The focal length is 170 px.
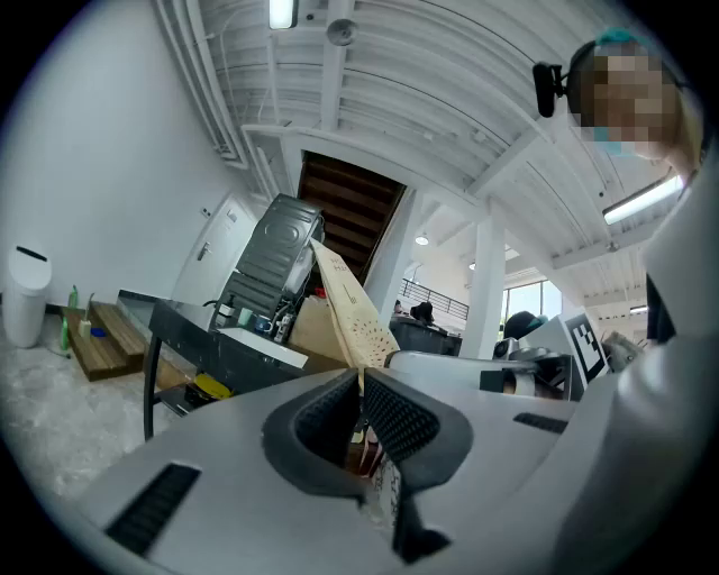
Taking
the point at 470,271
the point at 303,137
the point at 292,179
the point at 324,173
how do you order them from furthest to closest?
the point at 470,271 > the point at 292,179 > the point at 324,173 > the point at 303,137

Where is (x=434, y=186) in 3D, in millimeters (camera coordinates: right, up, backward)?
(753, 1031, -1516)

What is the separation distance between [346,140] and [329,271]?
5.947 feet

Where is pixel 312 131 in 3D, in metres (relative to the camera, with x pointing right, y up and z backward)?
(-0.470, 1.527, -1.287)

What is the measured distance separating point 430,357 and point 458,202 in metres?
2.01

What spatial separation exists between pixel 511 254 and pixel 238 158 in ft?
26.34

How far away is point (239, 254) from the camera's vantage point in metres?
3.09

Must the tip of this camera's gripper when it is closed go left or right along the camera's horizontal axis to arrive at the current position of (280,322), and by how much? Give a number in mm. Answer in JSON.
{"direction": "left", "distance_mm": 476}

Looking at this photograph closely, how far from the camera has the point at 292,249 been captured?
1.34 metres

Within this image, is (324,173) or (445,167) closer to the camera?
(445,167)

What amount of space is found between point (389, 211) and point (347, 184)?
24.30 inches

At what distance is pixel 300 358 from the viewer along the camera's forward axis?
0.74m

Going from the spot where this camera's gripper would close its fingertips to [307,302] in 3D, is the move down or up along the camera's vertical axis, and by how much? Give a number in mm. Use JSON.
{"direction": "down", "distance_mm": 44}

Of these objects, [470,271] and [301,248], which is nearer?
[301,248]

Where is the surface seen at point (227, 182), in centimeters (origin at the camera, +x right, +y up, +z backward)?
(-208.9, 164.6, -200.2)

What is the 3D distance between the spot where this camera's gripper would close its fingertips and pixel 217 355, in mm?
672

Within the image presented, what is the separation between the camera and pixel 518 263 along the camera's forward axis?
505.6cm

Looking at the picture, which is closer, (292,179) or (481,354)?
(481,354)

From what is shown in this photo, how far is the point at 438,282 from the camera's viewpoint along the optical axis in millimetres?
5512

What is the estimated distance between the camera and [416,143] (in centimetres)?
134.7

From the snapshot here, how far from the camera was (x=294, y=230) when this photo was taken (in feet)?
4.47

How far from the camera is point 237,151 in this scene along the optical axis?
1574 mm

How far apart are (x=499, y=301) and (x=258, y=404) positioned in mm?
1821

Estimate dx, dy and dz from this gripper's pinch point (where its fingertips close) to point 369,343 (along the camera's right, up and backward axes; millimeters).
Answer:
(-2, 9, -19)

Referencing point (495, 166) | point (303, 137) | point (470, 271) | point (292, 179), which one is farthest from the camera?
point (470, 271)

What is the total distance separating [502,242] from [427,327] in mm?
1234

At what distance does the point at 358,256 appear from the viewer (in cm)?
255.7
